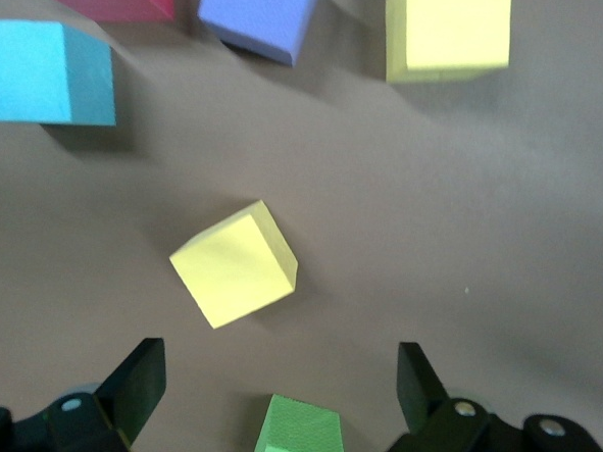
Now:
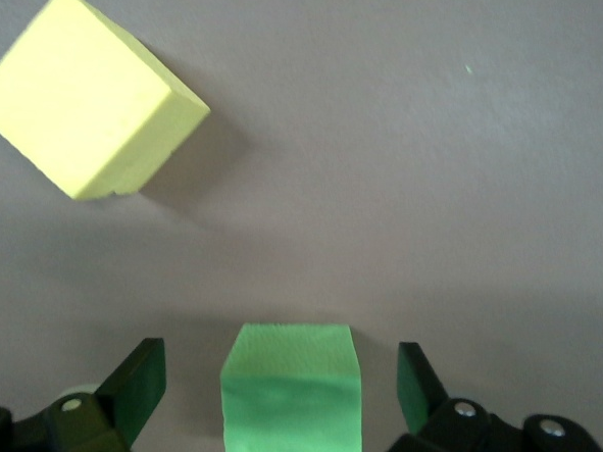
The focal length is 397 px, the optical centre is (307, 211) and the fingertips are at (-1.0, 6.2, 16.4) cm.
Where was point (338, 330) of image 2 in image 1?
[331, 416]
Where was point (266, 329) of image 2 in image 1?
[287, 403]
